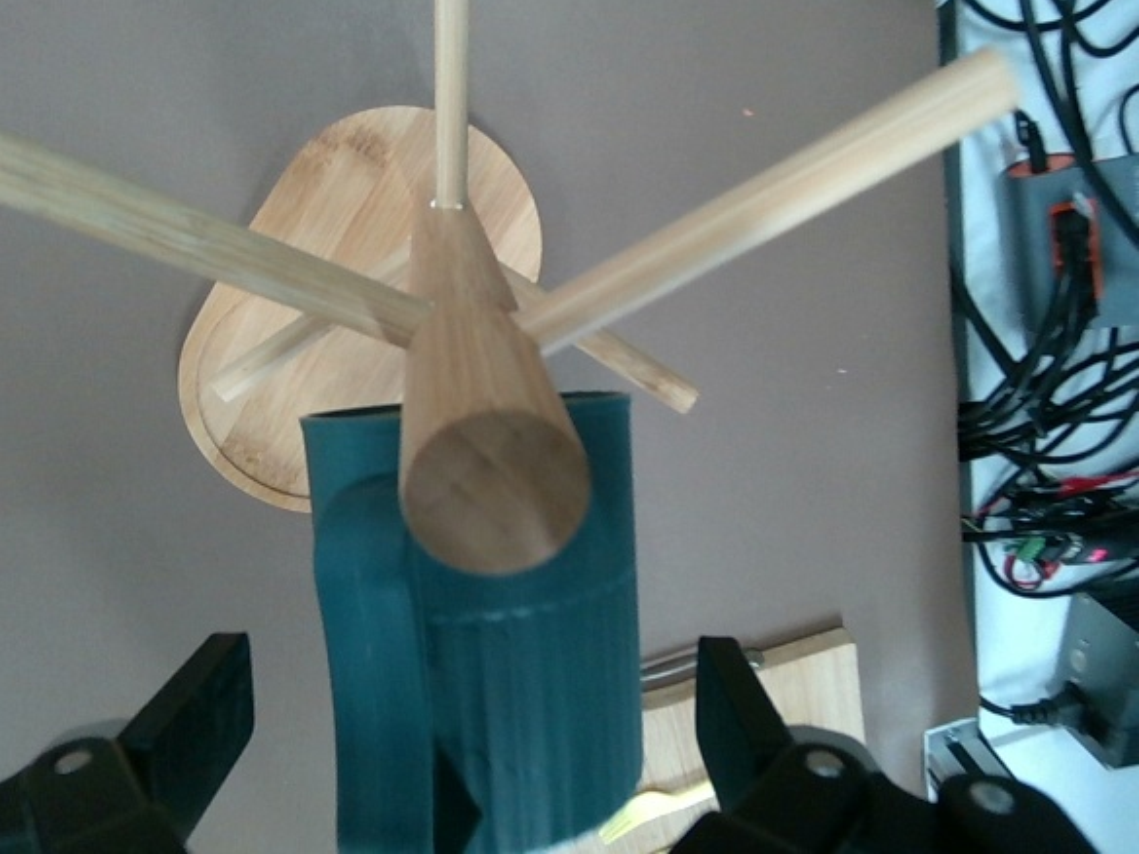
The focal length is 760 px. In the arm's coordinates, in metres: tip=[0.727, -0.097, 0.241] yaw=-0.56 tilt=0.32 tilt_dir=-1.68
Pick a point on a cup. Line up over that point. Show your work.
Cup: at (471, 698)
Where the gripper would land: (473, 679)
Offset right in the image ≈ -0.002 m
Offset up in the image ≈ 0.016 m, after correcting for the viewing angle (in raw pixels, the point is below the landing spot)
Image right, in the arm's axes = (cos(yaw), sin(yaw)) = (cos(-0.56), sin(-0.56)) = (0.847, -0.531)
Image up, in the arm's axes = (-sin(yaw), cos(yaw)) = (0.531, 0.847)
Move = offset right × image right + offset up × image up = -0.002 × (0.847, -0.531) + 0.016 × (0.531, 0.847) = (0.007, 0.015) m
Target = tip + move = (0.727, -0.097) + (0.007, 0.015) = (0.734, -0.082) m
Distance to move = √(0.007² + 0.015²) = 0.017 m
Lined up to begin with (within 0.02 m)? 0.017 < 0.02, so yes
